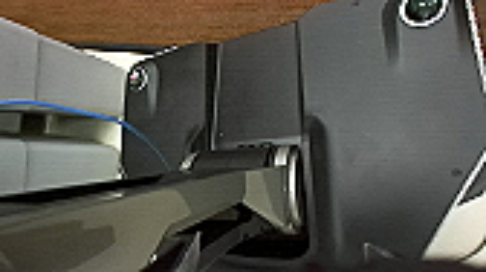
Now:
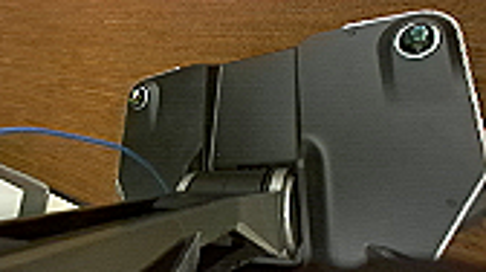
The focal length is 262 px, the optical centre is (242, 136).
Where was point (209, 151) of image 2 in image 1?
[212, 131]
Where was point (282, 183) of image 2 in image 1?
[286, 158]
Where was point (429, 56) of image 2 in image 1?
[435, 24]
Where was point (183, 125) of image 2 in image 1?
[184, 105]
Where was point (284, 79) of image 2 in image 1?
[286, 55]
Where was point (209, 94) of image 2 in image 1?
[209, 72]
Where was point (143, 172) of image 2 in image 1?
[146, 153]
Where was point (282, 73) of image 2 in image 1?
[283, 49]
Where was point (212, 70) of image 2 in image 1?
[211, 49]
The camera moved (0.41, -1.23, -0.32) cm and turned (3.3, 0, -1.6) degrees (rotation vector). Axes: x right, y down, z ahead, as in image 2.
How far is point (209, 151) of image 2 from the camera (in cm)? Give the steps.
In image 1: (212, 131)
Lens distortion: small
Without the rotation = (212, 131) rotated by (-3.3, 0, 1.6) degrees = (212, 145)
Shift in y = 145 - 151 = -6 px, too small to triangulate
Estimated depth ≈ 51.1 cm
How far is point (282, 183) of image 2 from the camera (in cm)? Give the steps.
In image 1: (286, 158)
Lens distortion: small
Without the rotation = (286, 158) rotated by (-3.3, 0, 1.6) degrees = (285, 175)
Shift in y = 175 - 183 = -8 px, too small to triangulate
Estimated depth ≈ 33.6 cm
